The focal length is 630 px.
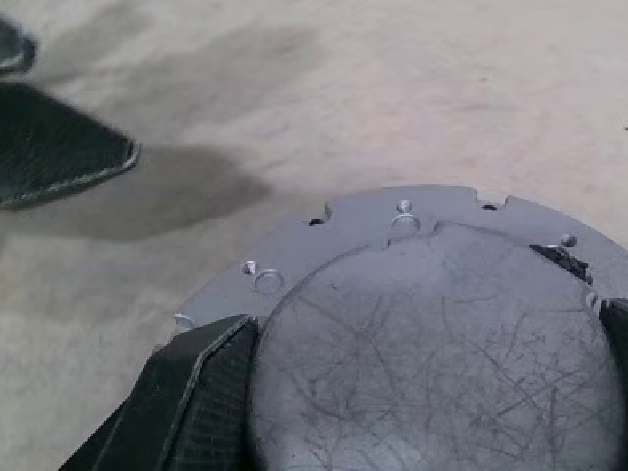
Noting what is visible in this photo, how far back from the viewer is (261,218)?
0.572 ft

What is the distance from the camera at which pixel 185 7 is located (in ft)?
0.84

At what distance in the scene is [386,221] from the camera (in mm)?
120

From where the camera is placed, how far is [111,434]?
0.07 m

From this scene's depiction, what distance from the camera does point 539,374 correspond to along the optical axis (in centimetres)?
9.0

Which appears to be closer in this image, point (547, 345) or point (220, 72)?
point (547, 345)

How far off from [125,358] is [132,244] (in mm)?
39

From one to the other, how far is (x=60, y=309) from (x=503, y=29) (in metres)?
0.16

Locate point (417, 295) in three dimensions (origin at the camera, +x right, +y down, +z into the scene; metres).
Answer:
(0.017, 0.010, 0.102)

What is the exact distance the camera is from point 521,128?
0.576ft

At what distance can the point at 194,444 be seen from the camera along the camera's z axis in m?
0.07

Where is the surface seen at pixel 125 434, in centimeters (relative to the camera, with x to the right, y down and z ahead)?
(-2.0, 2.1, 6.8)

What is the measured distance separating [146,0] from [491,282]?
8.53 inches

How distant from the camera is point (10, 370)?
152 mm

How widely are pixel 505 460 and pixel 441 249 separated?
0.127 feet

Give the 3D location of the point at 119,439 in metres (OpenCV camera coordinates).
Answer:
(-0.021, 0.022, 0.068)

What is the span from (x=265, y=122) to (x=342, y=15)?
5.9 centimetres

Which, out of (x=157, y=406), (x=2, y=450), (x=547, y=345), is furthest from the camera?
(x=2, y=450)

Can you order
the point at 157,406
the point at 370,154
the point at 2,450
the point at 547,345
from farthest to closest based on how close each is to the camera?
the point at 370,154, the point at 2,450, the point at 547,345, the point at 157,406

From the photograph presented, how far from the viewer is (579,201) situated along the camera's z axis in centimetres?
15.5

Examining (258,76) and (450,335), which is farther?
(258,76)

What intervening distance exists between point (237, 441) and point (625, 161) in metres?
0.12

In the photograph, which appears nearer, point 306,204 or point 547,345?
point 547,345
